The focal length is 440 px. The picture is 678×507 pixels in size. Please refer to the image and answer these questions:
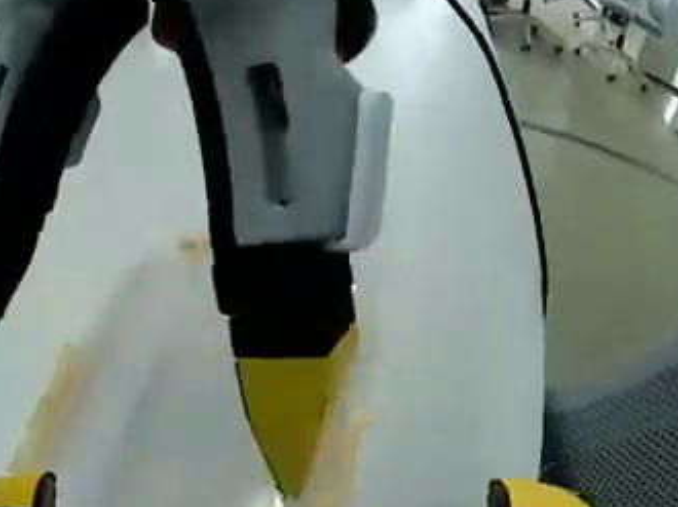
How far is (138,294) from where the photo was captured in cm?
25.3

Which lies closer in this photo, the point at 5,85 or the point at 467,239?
the point at 5,85

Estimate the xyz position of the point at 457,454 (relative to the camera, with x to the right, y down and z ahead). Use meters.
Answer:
(0.065, 0.104, 0.206)

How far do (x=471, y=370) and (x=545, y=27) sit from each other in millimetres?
3495

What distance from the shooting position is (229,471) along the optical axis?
0.633 feet

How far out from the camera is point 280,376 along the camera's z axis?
0.088 meters

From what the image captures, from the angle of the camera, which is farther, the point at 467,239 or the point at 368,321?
the point at 467,239

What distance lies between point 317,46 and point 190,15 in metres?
0.027

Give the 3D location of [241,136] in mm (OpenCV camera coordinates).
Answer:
(-18, -22, 78)

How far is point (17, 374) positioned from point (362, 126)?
10.25 inches

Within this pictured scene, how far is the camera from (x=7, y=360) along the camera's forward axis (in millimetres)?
213

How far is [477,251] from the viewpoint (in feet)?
0.957

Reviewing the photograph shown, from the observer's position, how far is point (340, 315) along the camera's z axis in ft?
0.284

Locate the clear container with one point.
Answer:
(177, 491)

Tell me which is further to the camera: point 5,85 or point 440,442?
point 440,442

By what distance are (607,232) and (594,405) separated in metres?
1.643

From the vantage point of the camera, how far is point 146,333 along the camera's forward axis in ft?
0.776

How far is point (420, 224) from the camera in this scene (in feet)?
0.996
